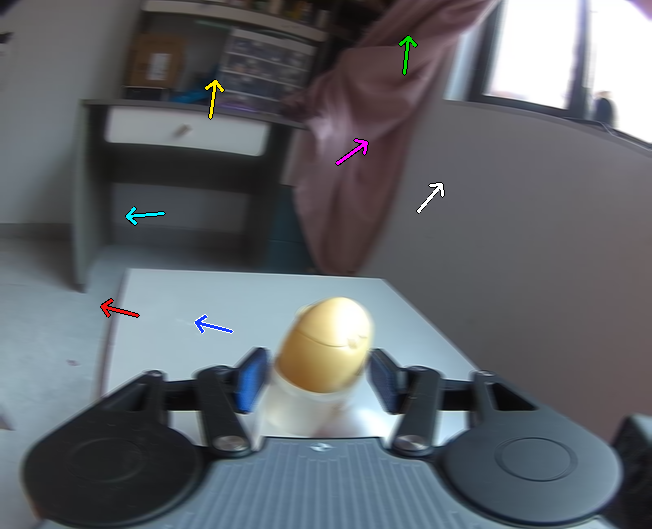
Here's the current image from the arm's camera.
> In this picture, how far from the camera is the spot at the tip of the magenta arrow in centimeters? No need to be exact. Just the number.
105
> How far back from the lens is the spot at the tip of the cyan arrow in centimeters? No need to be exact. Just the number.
135
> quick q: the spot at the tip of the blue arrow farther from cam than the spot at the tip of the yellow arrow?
Nope.
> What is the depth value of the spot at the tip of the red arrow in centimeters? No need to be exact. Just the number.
94
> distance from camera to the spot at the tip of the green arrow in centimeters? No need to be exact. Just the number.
87
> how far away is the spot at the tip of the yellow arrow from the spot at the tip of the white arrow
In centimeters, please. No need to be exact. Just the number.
101
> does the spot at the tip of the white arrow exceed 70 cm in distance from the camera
Yep.
